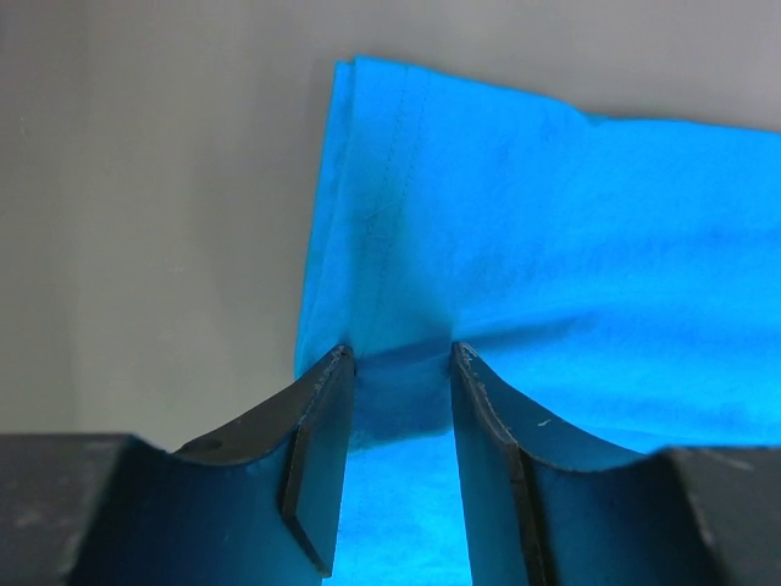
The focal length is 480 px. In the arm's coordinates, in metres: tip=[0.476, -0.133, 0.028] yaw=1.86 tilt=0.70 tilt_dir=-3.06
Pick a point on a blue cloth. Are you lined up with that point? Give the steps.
Blue cloth: pixel (598, 250)
Where the gripper would land, going straight down: (396, 348)
Gap right in the image ≈ 0.067 m
Gap up in the image ≈ 0.031 m
Image right, in the arm's axes = (cos(yaw), sin(yaw)) = (cos(1.86), sin(1.86)) = (-0.285, 0.958)
Image up, in the arm's axes = (-sin(yaw), cos(yaw)) = (-0.958, -0.285)
Move = gap right × image right + gap up × image up = 0.067 × (-0.285, 0.958) + 0.031 × (-0.958, -0.285) = (-0.049, 0.055) m
New position = tip + move = (0.476, -0.133) + (-0.049, 0.055) = (0.427, -0.078) m
Length of the move = √((-0.049)² + 0.055²) = 0.074 m
Lined up (within 0.02 m)? 0.074 ≥ 0.02, so no
